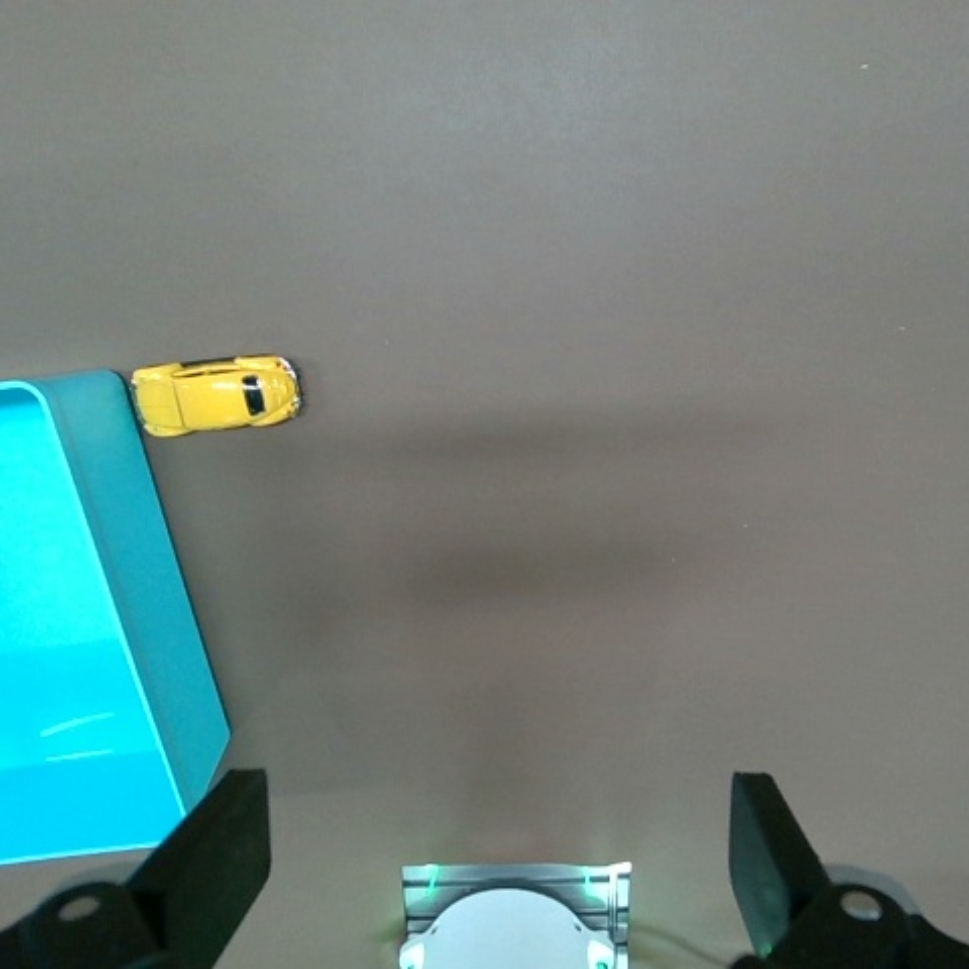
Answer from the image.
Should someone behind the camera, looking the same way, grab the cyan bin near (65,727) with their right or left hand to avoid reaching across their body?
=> left
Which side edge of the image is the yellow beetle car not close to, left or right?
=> right
